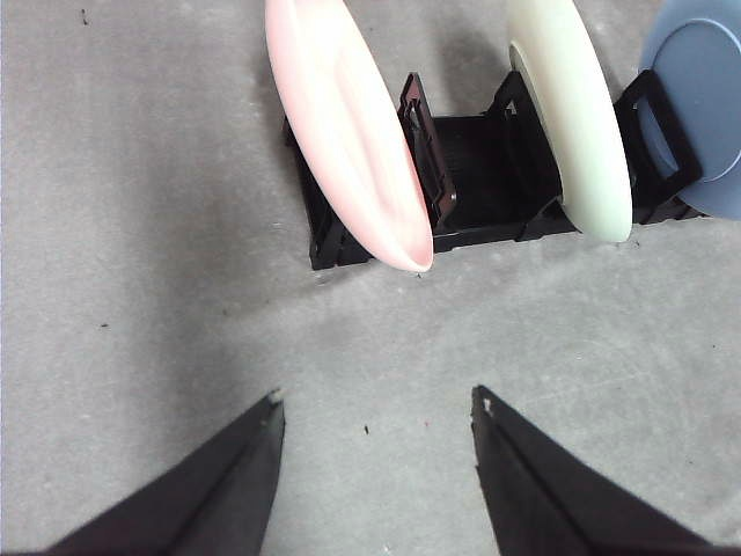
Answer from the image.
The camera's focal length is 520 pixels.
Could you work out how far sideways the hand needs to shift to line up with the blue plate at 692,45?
23.7 cm right.
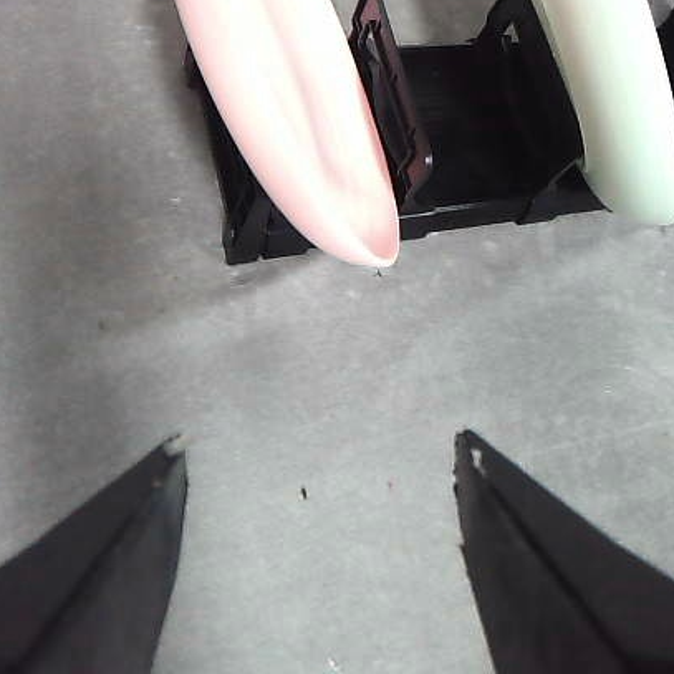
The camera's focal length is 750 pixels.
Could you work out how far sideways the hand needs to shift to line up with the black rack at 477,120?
9.1 cm right.
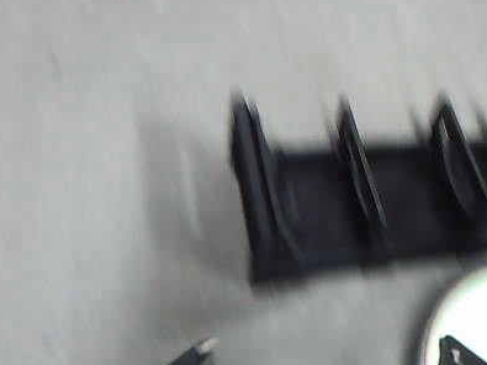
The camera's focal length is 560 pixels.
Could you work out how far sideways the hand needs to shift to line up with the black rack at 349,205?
1.8 cm right.
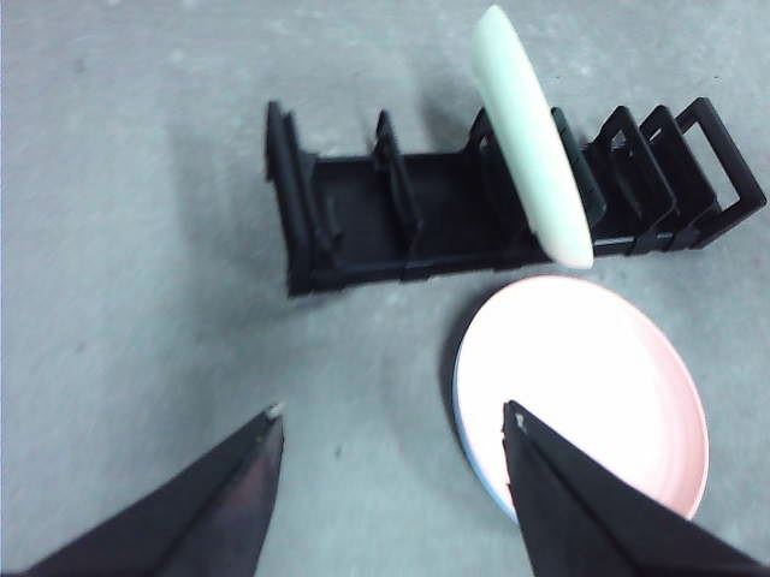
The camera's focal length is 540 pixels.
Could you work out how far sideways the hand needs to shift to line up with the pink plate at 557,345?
13.2 cm right.
